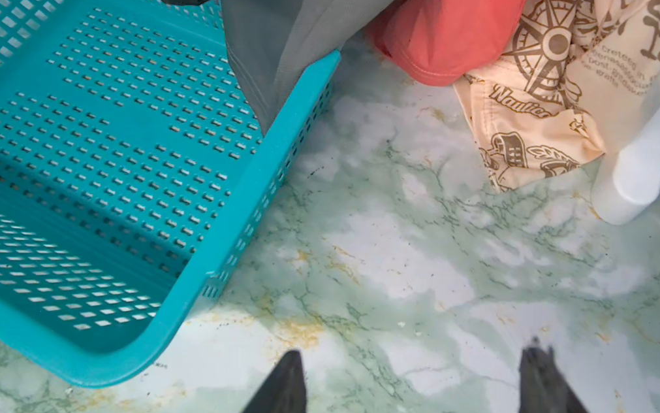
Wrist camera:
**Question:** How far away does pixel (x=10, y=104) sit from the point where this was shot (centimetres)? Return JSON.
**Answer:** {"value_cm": 42.3}

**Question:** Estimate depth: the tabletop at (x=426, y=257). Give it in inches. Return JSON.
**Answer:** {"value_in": 12.8}

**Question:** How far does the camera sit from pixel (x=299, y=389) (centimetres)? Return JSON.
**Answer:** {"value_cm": 9.6}

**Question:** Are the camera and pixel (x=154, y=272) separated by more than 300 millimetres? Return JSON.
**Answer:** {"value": true}

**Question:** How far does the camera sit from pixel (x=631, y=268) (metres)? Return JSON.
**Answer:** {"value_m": 0.299}

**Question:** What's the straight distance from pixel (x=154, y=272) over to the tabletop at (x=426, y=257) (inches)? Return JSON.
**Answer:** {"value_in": 7.8}

